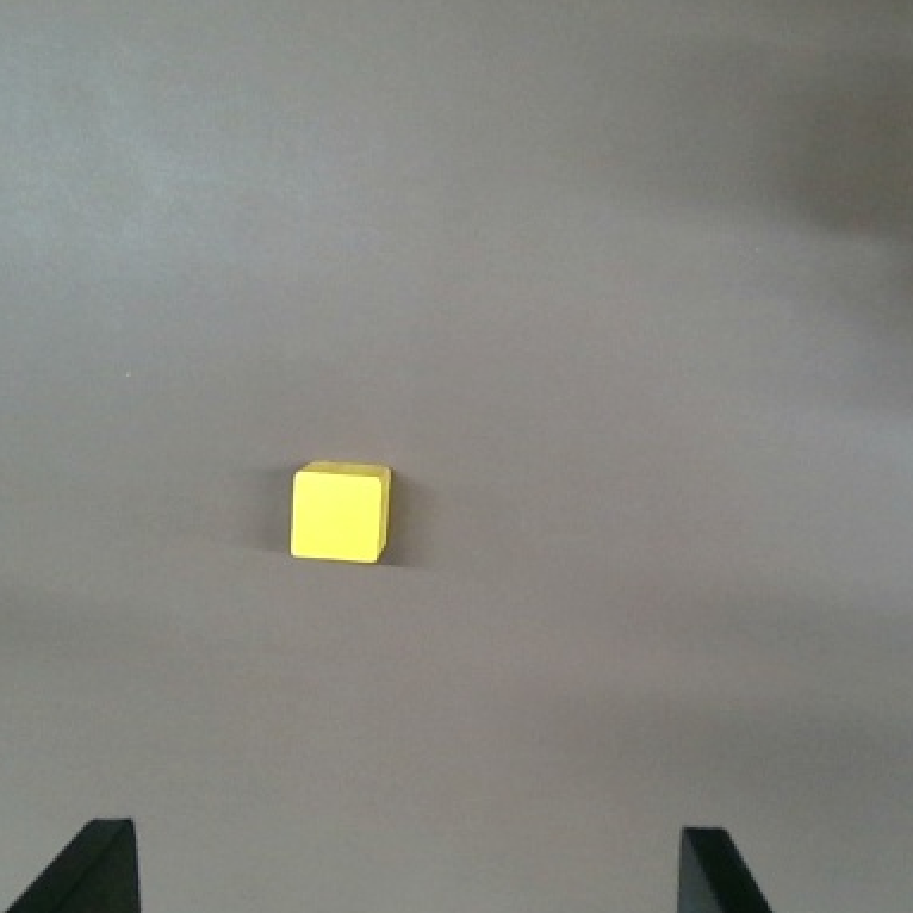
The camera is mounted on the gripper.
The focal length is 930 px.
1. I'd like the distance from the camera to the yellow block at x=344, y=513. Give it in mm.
About 513 mm.
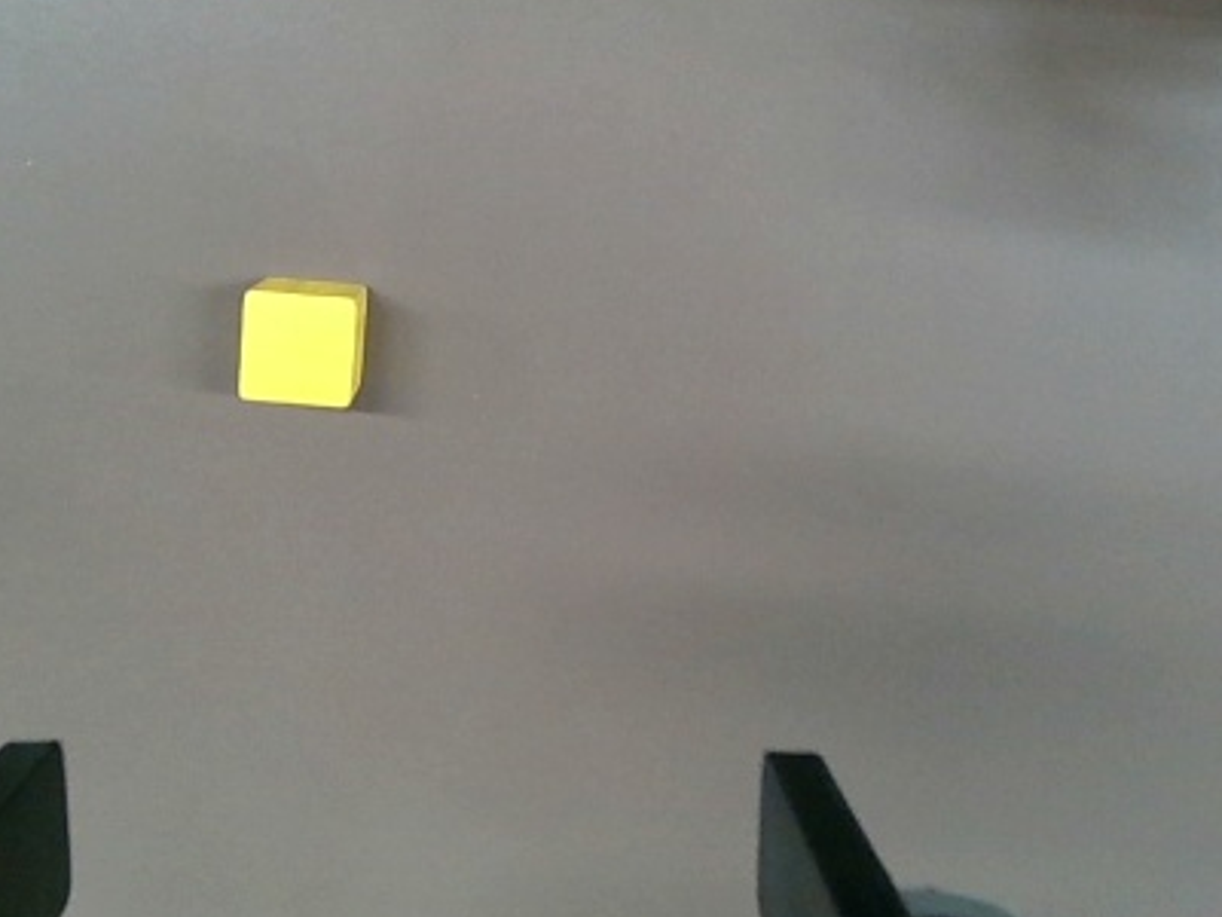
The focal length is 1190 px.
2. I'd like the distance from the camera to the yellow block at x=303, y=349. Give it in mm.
About 513 mm.
